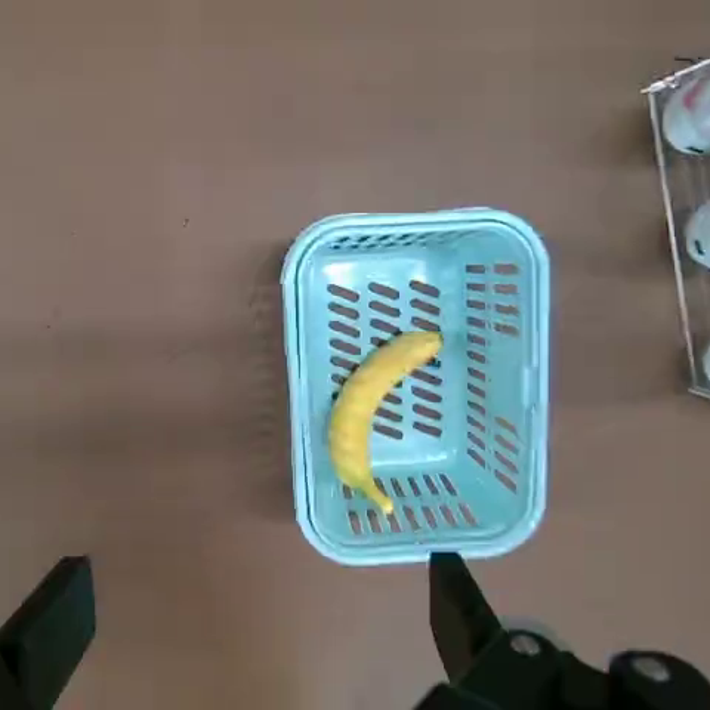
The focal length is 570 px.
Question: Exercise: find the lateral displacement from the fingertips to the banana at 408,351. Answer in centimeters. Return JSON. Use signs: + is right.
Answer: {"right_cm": 11.7}

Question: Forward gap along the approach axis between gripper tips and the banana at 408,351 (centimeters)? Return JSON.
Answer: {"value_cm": 41.6}

